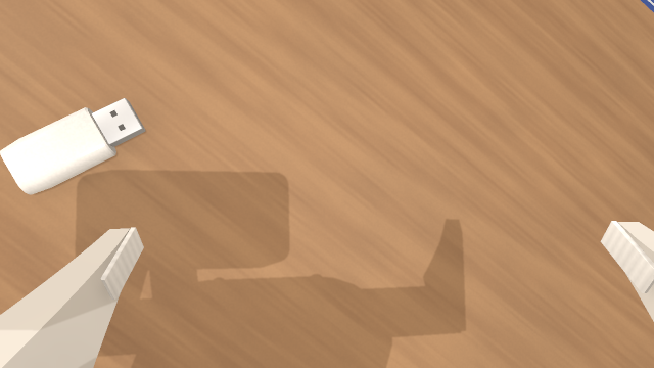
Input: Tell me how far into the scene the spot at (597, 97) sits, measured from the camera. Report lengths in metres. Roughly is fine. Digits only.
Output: 0.17
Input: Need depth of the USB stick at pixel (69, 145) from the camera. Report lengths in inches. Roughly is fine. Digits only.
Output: 5
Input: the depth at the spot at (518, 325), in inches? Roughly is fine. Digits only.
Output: 6
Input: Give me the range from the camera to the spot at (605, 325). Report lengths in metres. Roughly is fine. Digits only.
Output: 0.16
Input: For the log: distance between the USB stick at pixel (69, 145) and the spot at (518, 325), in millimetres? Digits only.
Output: 175
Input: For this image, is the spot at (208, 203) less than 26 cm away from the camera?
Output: Yes.
